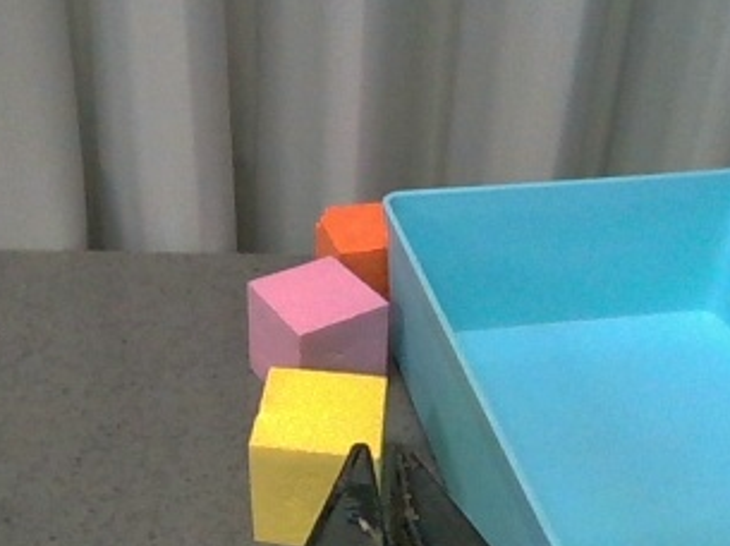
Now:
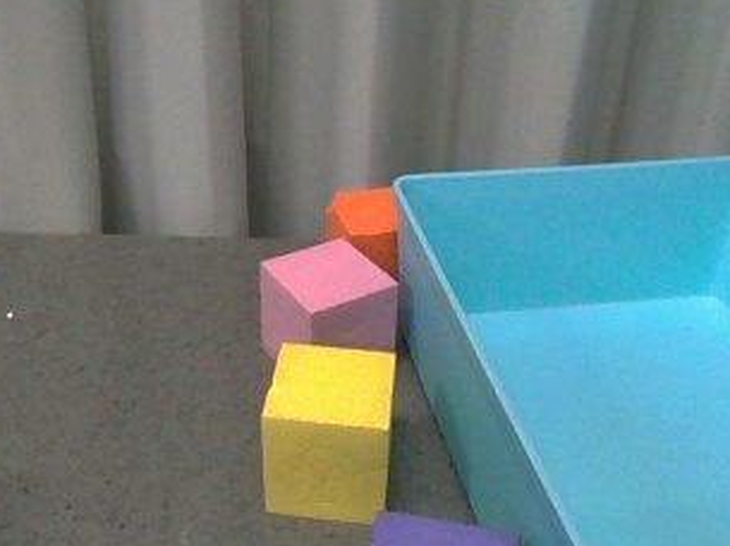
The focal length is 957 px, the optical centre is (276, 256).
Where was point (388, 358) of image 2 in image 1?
[379, 381]
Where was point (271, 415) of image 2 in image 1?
[259, 443]
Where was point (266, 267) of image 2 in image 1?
[254, 286]
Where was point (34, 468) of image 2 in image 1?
[17, 496]
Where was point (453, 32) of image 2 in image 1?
[443, 42]
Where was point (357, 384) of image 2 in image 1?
[347, 409]
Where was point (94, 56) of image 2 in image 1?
[77, 69]
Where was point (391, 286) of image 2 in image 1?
[381, 305]
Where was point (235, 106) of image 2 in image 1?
[222, 119]
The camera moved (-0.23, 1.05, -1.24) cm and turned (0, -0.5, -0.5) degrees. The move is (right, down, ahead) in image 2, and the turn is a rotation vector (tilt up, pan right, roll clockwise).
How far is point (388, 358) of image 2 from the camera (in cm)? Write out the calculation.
In image 1: (379, 381)
Lens distortion: small
With the camera's turn undone = (379, 381) rotated by (0, 0.5, 0.5) degrees = (386, 382)
Parallax in y = 382 - 358 = 24 px
Pixels from centre = 382 - 256 = 126 px
Depth = (focal length * move down - pixels from centre * move ahead) / parallax = (957 * 1.05 - 126 * (-1.24)) / 24 = (1004.85 - (-156.24)) / 24 = 1161.09 / 24 = 48.4 cm
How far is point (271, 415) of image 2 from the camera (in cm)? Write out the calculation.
In image 1: (259, 443)
Lens distortion: small
With the camera's turn undone = (259, 443) rotated by (0, 0.5, 0.5) degrees = (266, 443)
Parallax in y = 443 - 415 = 28 px
Pixels from centre = 443 - 256 = 187 px
Depth = (focal length * move down - pixels from centre * move ahead) / parallax = (957 * 1.05 - 187 * (-1.24)) / 28 = (1004.85 - (-231.88)) / 28 = 1236.73 / 28 = 44.2 cm
